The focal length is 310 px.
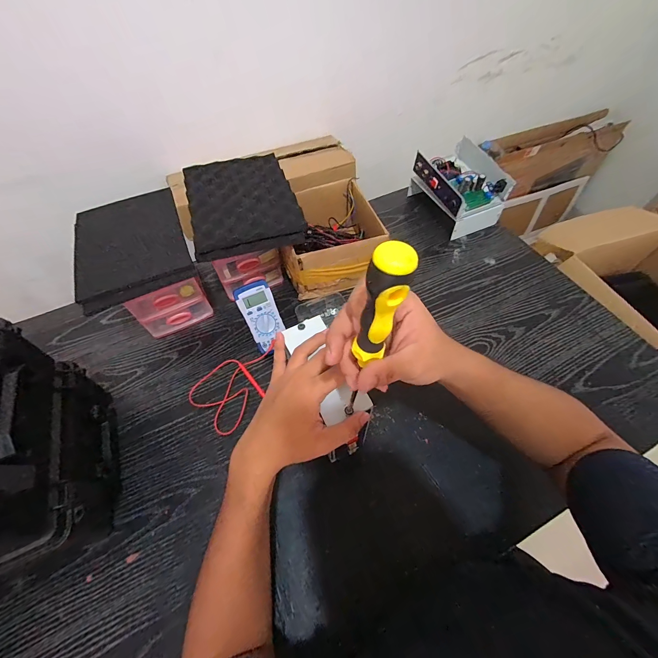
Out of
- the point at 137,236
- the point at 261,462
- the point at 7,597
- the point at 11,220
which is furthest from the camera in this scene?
the point at 11,220

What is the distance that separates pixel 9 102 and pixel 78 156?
0.193 metres

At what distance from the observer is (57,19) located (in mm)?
933

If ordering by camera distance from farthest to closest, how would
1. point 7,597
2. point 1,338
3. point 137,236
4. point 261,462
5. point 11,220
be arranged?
point 11,220 → point 137,236 → point 7,597 → point 1,338 → point 261,462

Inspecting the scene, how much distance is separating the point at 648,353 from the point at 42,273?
180.5 cm

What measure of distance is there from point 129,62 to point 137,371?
1.163 meters

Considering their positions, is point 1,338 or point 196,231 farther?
point 196,231

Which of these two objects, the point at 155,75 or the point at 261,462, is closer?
the point at 261,462

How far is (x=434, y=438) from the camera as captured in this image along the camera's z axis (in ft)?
1.726

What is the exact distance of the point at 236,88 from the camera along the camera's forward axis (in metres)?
1.261

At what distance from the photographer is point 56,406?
17.31 inches

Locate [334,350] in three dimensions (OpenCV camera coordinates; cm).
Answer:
(0.5, 1.7, 24.8)

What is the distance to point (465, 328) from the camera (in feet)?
2.132

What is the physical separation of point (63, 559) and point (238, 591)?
32.0cm

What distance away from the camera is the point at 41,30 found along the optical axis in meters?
0.928

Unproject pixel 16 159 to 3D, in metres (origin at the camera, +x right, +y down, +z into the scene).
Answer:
(-1.045, -0.565, 1.024)

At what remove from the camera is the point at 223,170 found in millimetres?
652

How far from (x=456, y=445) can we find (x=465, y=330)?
0.245 metres

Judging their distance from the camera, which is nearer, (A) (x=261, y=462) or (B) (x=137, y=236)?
(A) (x=261, y=462)

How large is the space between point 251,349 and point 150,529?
0.329m

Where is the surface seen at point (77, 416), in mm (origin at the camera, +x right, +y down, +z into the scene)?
(-388, 135, 473)

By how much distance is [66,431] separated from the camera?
0.445 m

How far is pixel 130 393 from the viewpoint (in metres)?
0.581
